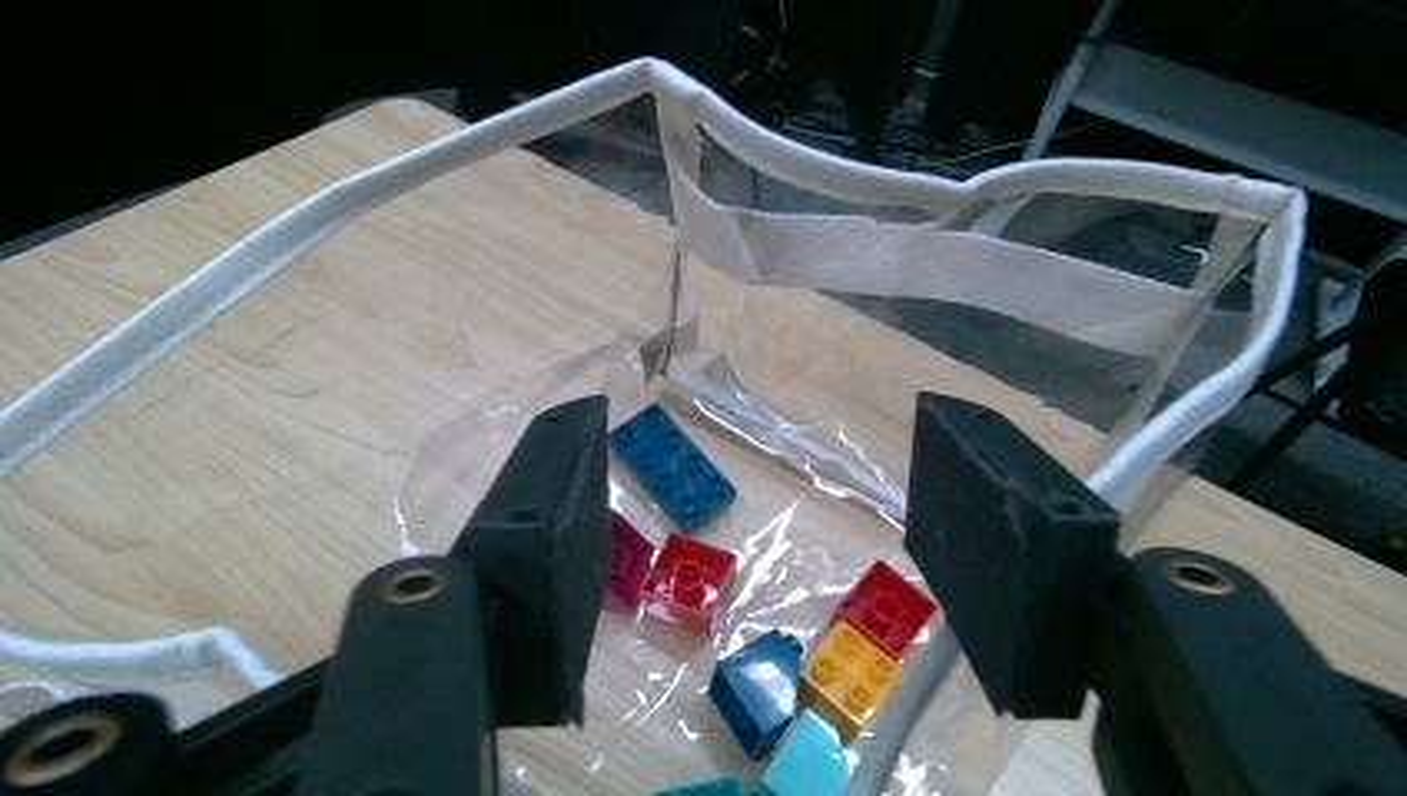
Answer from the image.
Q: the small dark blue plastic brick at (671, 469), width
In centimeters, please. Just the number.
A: 3.0
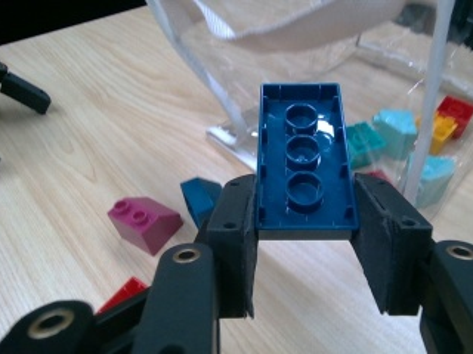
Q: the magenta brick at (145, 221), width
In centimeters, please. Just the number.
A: 4.1
